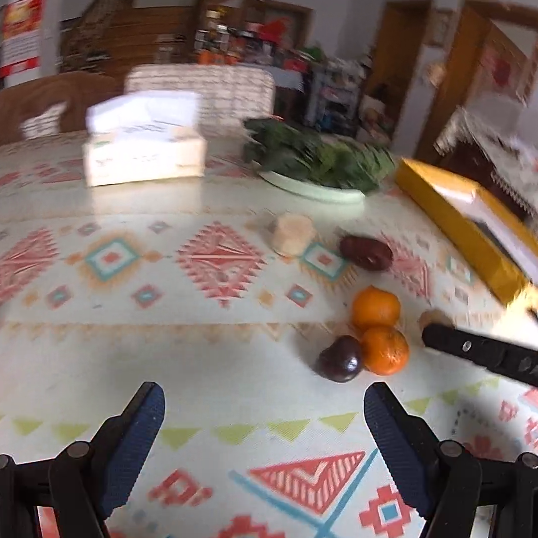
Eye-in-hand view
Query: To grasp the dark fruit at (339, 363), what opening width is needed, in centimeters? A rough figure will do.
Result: 3 cm.
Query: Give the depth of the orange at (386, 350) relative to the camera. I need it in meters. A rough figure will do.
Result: 0.18 m.
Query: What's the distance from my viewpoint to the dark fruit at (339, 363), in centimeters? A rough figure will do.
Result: 18 cm.
